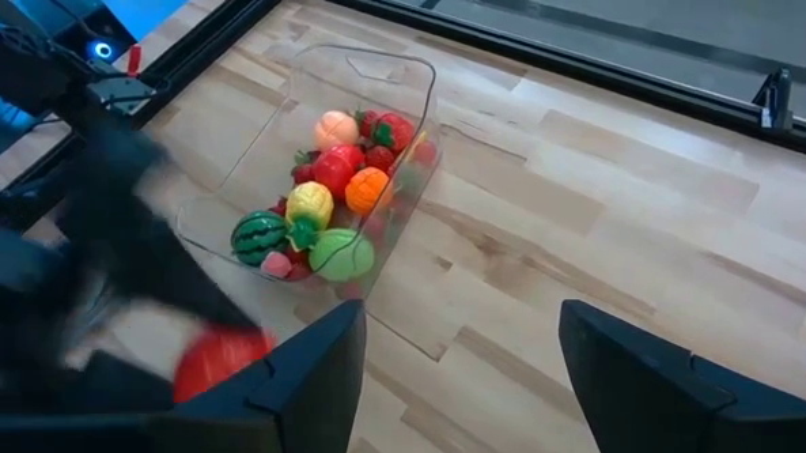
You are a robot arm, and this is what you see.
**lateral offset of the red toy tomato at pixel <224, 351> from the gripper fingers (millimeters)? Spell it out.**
one hundred eighteen millimetres to the left

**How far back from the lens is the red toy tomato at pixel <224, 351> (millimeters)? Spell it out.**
two hundred twenty-eight millimetres

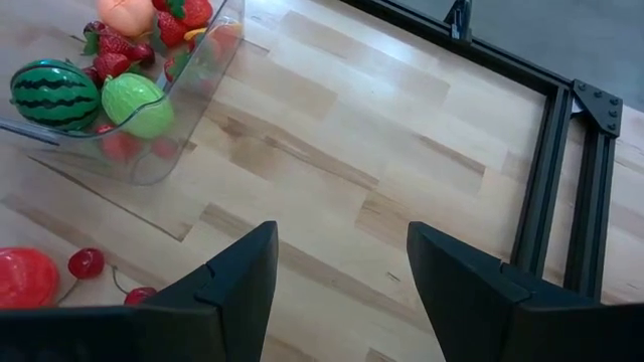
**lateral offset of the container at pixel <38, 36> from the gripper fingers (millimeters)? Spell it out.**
three hundred nineteen millimetres to the left

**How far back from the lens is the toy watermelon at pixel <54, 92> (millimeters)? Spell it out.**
two hundred sixty-five millimetres

